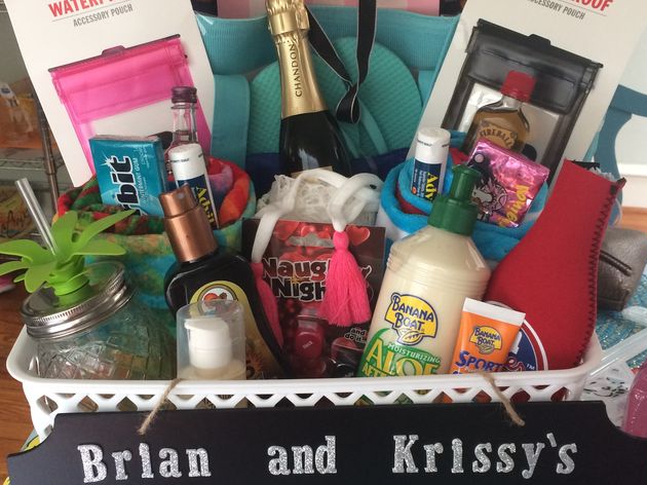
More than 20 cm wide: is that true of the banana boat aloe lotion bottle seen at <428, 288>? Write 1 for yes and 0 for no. 0
